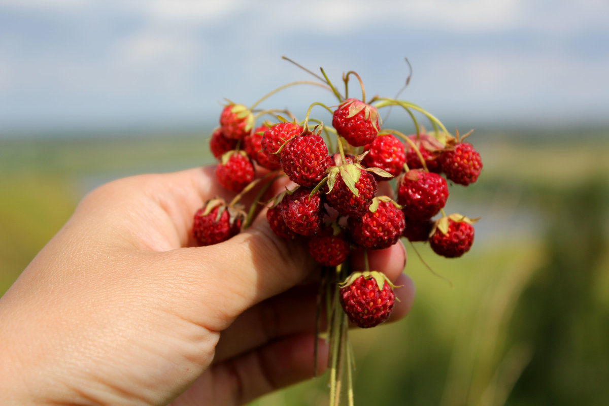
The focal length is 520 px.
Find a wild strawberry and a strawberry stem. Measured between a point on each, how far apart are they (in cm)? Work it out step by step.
Wild strawberry: pixel (367, 298), depth ~ 12.5 cm
Strawberry stem: pixel (319, 316), depth ~ 14.7 cm
Offset across the image ~ 1.4 cm
Depth offset = 14.7 - 12.5 = 2.2 cm
Distance = sqrt(offset across the image**2 + depth offset**2) = sqrt(1.4**2 + 2.2**2) = 2.6 cm
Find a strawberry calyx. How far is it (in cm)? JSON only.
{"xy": [368, 277], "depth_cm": 12.8}
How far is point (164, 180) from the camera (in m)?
0.167
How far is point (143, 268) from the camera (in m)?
0.121
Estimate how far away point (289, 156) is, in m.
0.113
